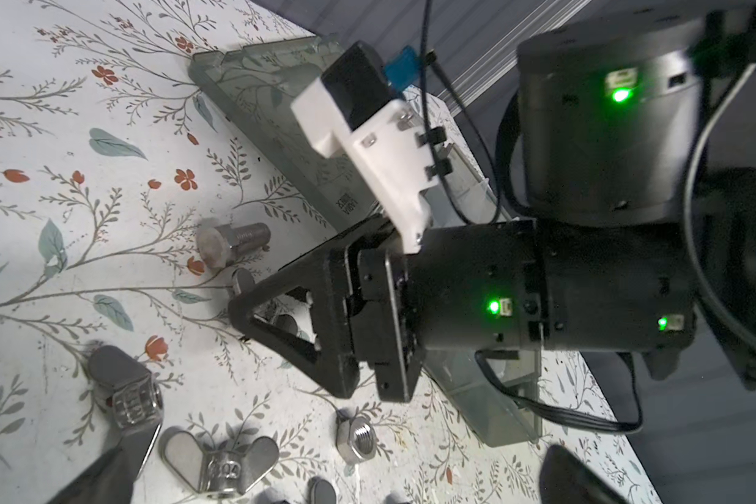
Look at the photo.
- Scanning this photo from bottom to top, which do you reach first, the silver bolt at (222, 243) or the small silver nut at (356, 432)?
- the small silver nut
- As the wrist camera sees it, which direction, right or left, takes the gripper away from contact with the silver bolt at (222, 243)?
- right
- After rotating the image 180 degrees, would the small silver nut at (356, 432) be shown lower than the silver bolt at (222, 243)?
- no
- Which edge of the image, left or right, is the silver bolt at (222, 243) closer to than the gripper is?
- left
